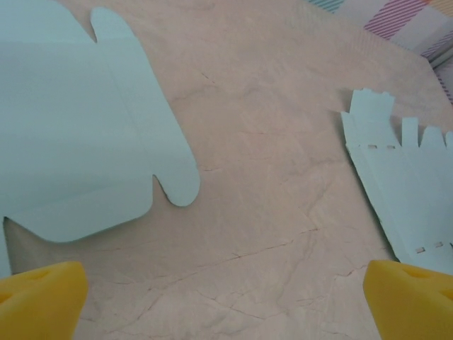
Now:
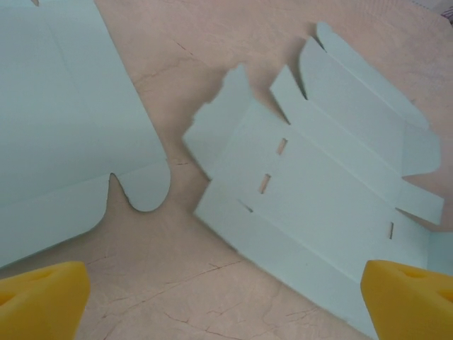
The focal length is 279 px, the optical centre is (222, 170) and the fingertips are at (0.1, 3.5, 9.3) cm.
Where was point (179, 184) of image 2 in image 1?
[206, 186]
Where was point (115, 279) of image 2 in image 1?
[158, 260]
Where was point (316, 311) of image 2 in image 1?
[321, 299]
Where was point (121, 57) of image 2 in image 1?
[158, 83]
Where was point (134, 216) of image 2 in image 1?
[172, 210]
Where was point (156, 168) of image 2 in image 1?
[188, 172]
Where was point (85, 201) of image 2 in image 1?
[134, 195]
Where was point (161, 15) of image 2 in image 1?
[188, 50]
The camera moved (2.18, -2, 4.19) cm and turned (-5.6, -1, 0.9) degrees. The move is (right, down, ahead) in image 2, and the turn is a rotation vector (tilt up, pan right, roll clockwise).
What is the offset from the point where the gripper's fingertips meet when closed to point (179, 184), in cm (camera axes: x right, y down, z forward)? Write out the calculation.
Match in image 1: (206, 186)
Lens distortion: small
Without the rotation = (206, 186) rotated by (5.6, 1, -0.9) degrees = (211, 159)
Disparity in x = 211 - 179 = 32 px
Pixels from centre = 211 - 222 = -11 px
Depth = (focal length * move right - pixels from centre * move ahead) / disparity = (279 * 2.18 - (-11) * 4.19) / 32 = (608.22 - (-46.09)) / 32 = 654.31 / 32 = 20.4 cm
Right of the camera = (x - centre x) * depth / focal length = (179 - 222) * 20.4 / 279 = -3.1 cm
Down from the camera = (y - centre y) * depth / focal length = (184 - 170) * 20.4 / 279 = 1.0 cm
From the fingertips = (right, down, depth) - fingertips = (-3.1, 1.0, 20.4) - (0.1, 3.5, 9.3) = (-3.2, -2.5, 11.1) cm
Is that point where the fingertips would close? no
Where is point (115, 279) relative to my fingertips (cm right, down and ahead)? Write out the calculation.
Match in image 1: (158, 260)
Lens distortion: small
Without the rotation = (158, 260) rotated by (5.6, 1, -0.9) degrees = (166, 231)
Disparity in x = 166 - 115 = 51 px
Pixels from centre = 166 - 222 = -56 px
Depth = (focal length * move right - pixels from centre * move ahead) / disparity = (279 * 2.18 - (-56) * 4.19) / 51 = (608.22 - (-234.64)) / 51 = 842.86 / 51 = 16.5 cm
Right of the camera = (x - centre x) * depth / focal length = (115 - 222) * 16.5 / 279 = -6.3 cm
Down from the camera = (y - centre y) * depth / focal length = (279 - 170) * 16.5 / 279 = 6.4 cm
From the fingertips = (right, down, depth) - fingertips = (-6.3, 6.4, 16.5) - (0.1, 3.5, 9.3) = (-6.4, 2.9, 7.2) cm
Is that point where the fingertips would close? no
